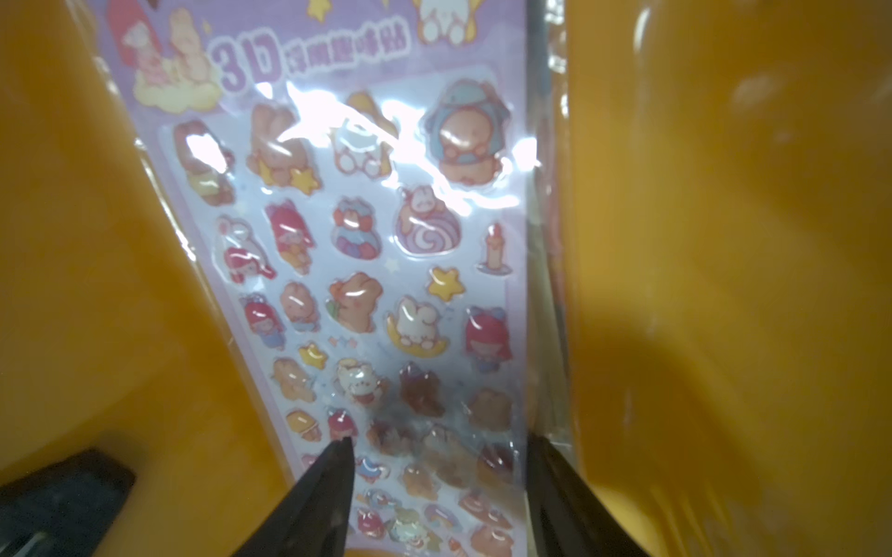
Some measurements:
| Hand cam up/down from the tool axis for the glossy purple sheet at (366,241) | up |
| TCP lateral offset to the glossy purple sheet at (366,241) | 19 mm left |
| remaining gripper advance to the glossy purple sheet at (366,241) | 12 mm |
